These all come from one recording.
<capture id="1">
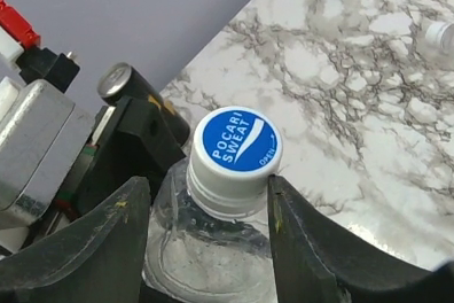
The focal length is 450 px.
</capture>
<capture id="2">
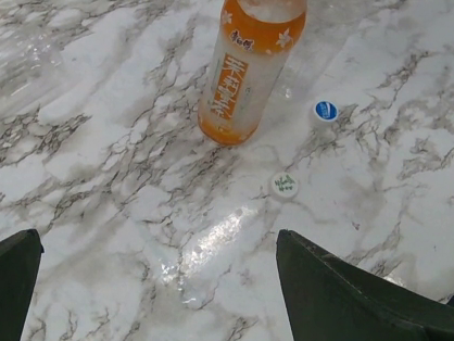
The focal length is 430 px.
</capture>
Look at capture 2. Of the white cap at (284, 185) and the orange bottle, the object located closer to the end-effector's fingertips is the orange bottle.
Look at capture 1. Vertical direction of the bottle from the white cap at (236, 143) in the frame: down
